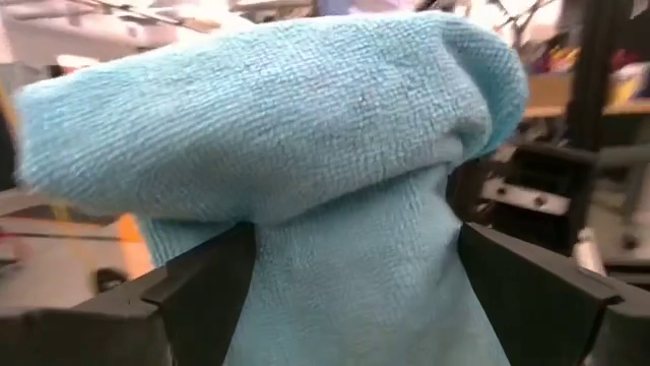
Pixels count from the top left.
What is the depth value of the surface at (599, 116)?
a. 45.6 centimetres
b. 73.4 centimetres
a.
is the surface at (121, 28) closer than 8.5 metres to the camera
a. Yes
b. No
a.
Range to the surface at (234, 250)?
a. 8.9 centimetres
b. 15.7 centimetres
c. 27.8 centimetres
a.
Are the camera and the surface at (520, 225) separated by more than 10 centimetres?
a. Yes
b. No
a.
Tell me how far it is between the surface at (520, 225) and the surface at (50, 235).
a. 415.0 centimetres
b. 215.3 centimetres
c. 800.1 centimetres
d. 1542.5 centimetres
a.
